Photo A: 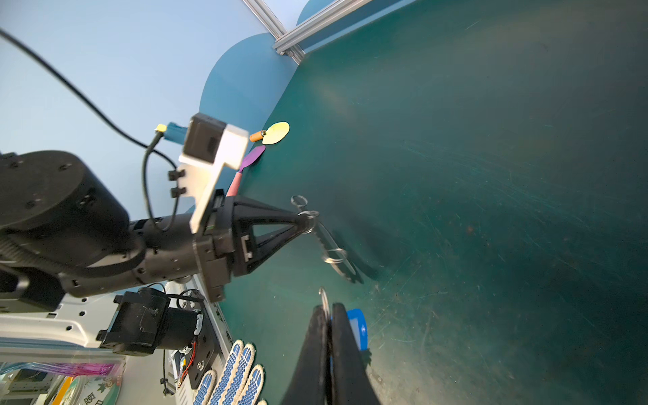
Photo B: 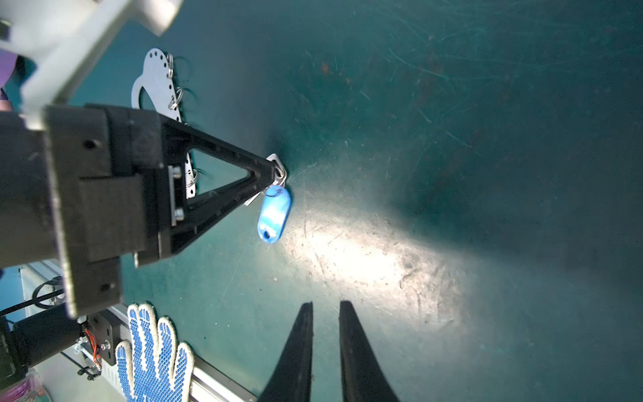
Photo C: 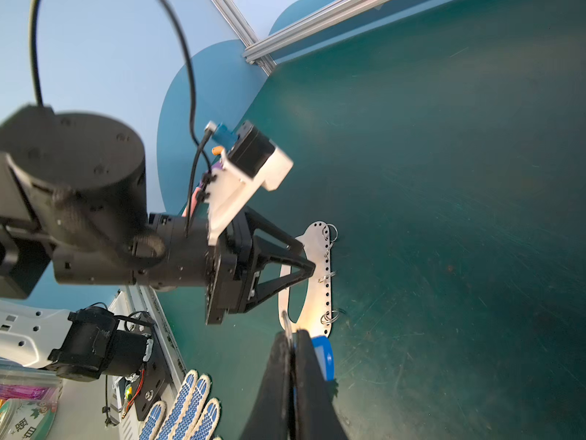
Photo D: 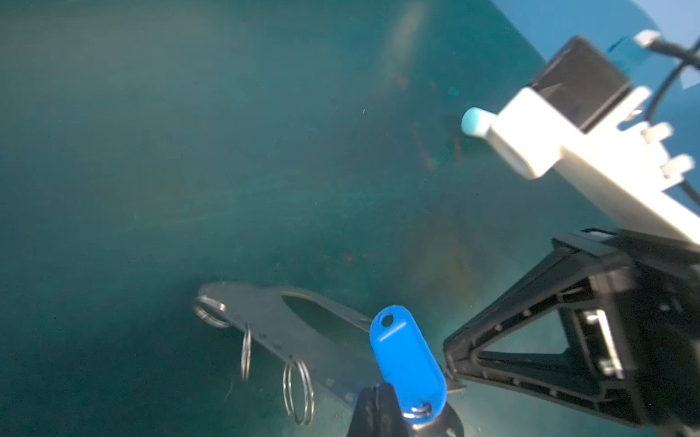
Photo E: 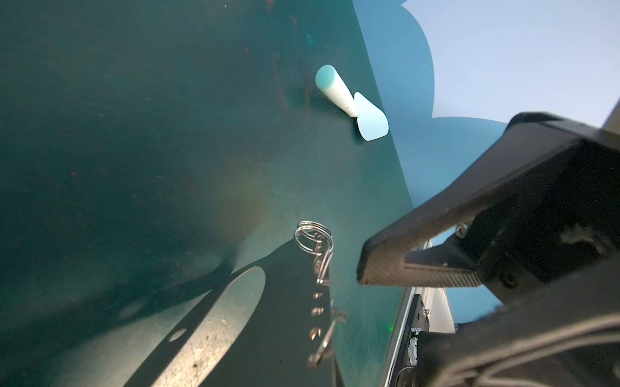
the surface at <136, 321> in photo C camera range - 47.3 cm
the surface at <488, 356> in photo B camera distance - 13.3 cm
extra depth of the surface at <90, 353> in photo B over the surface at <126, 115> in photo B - 25.2 cm
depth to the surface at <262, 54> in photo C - 71.0 cm
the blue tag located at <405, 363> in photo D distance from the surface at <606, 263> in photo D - 9.0 cm
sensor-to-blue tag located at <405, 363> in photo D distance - 11.6 cm
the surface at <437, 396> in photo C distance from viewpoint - 20.9 cm
